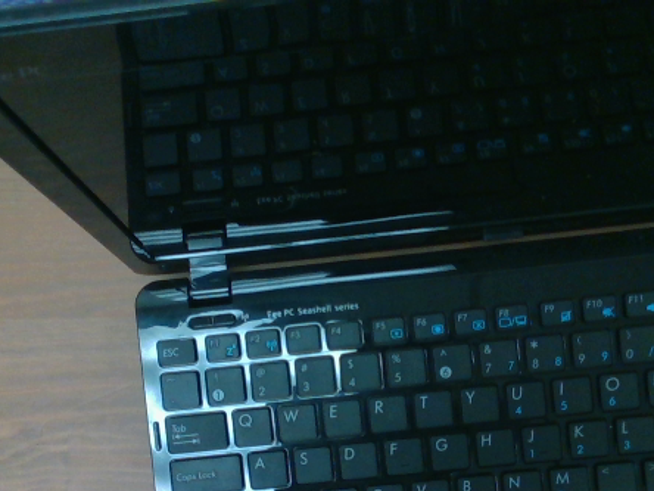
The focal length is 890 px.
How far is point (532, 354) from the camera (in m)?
0.342
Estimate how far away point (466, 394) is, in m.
0.341
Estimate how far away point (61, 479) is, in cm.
37.5
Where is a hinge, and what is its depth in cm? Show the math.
Pixel: (209, 280)
Opposite edges: (188, 266), (226, 262)
Size in the image = sqrt((226 - 188)^2 + (266 - 262)^2) = 38 px
Physical size ≈ 1.5 cm
Distance from the camera = focal length * physical size / size in the image = 890 * 1.5 / 38 = 35.1 cm
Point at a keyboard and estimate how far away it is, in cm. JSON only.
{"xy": [507, 413], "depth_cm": 34.1}
